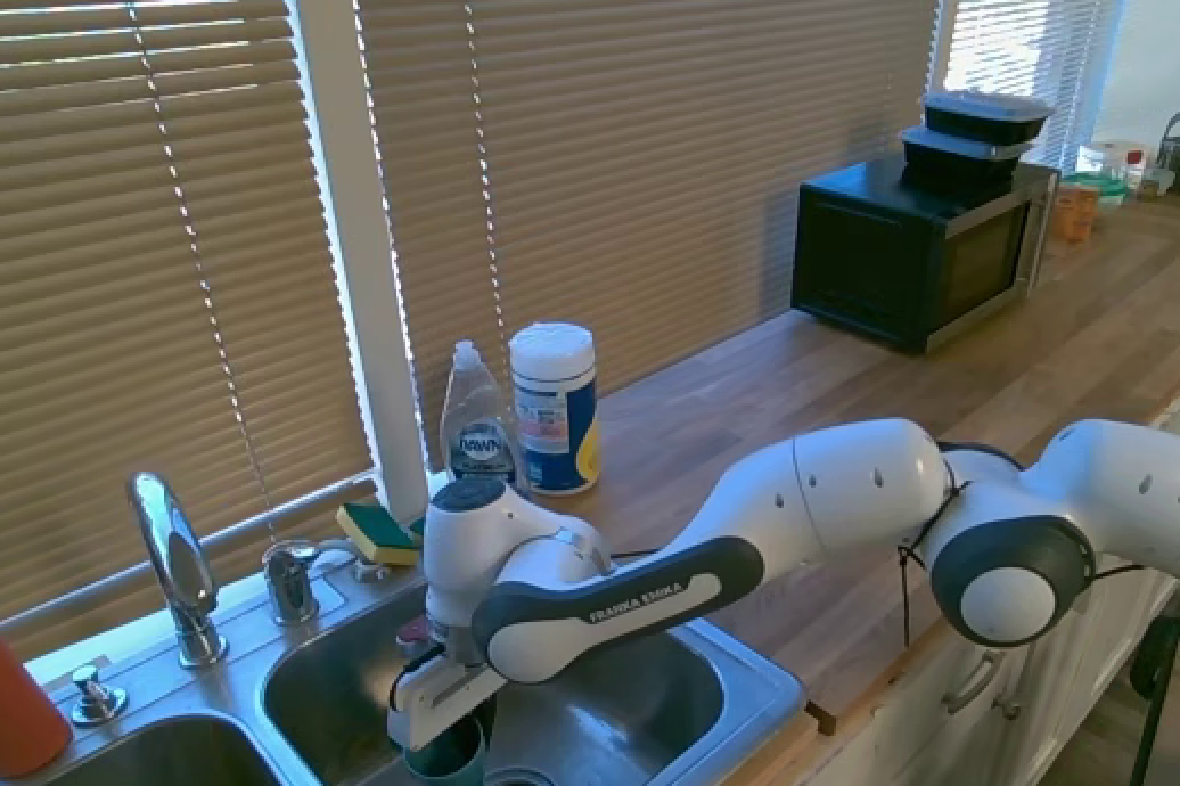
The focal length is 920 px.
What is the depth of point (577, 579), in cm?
82.1
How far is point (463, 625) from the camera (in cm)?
88.8
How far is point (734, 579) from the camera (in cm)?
74.8
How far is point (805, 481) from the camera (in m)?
0.754
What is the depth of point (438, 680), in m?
0.895
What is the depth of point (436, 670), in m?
0.896
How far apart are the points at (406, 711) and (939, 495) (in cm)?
53.2
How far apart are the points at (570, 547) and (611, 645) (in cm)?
11.0
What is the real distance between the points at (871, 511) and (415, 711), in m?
0.472
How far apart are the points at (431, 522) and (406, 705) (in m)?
0.182
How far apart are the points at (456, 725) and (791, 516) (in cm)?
46.6
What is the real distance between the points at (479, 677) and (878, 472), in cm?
47.0
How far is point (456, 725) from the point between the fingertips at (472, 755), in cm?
5.8
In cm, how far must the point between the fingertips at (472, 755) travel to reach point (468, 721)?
7.4
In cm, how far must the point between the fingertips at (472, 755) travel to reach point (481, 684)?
11.8
